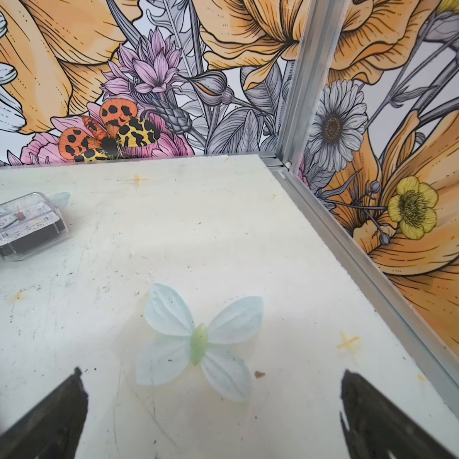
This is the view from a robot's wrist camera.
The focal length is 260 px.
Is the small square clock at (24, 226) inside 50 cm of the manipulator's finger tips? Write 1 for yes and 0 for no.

1

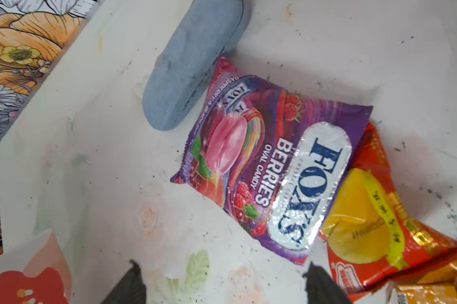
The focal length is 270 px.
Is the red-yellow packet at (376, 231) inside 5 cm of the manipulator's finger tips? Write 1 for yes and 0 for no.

0

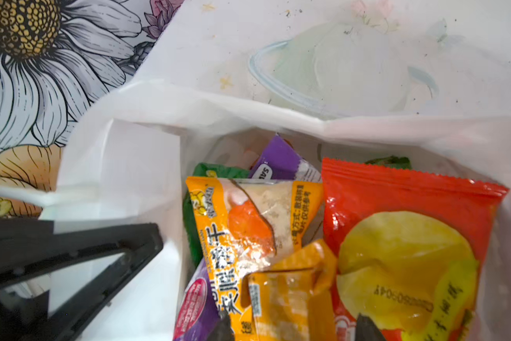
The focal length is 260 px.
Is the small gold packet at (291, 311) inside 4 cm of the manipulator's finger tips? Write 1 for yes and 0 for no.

1

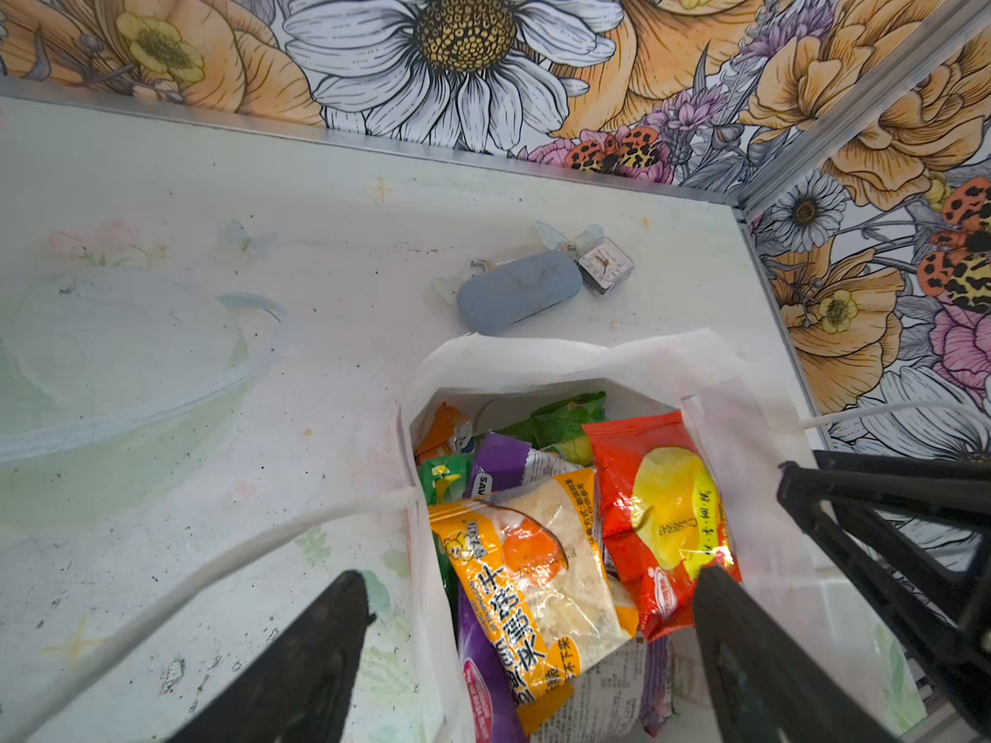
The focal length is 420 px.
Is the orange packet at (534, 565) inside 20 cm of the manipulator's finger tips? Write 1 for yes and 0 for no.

1

